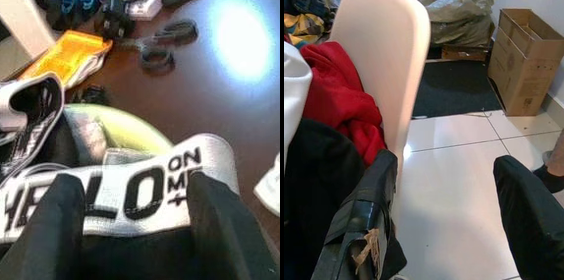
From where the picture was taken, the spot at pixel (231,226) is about 3.1in away.
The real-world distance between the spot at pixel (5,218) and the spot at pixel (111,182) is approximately 1.6in.
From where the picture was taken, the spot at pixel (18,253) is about 2.9in away.
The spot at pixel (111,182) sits 5.8in from the camera.
